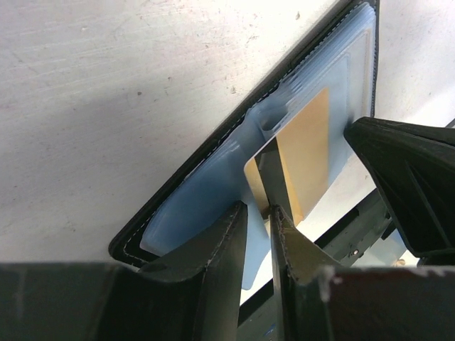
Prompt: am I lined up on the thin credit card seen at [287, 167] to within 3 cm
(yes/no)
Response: yes

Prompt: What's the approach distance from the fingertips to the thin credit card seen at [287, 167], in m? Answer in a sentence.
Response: The approach-axis offset between the TCP and the thin credit card seen at [287, 167] is 0.018 m.

